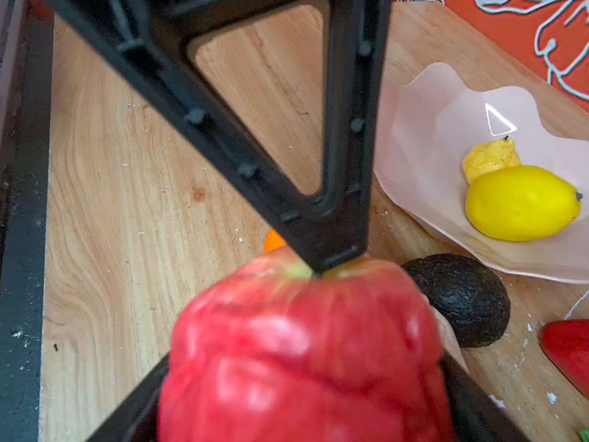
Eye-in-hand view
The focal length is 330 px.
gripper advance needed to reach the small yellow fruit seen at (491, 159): 23.9 cm
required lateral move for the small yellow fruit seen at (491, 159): right
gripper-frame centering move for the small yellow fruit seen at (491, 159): right 18.1 cm; down 4.3 cm
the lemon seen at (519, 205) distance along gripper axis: 17.7 cm
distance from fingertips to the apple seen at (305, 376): 3.5 cm
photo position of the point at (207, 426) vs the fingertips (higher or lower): lower
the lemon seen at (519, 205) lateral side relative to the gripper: right
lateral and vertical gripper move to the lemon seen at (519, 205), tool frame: right 17.6 cm; down 5.5 cm
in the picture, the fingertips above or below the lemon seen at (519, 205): below
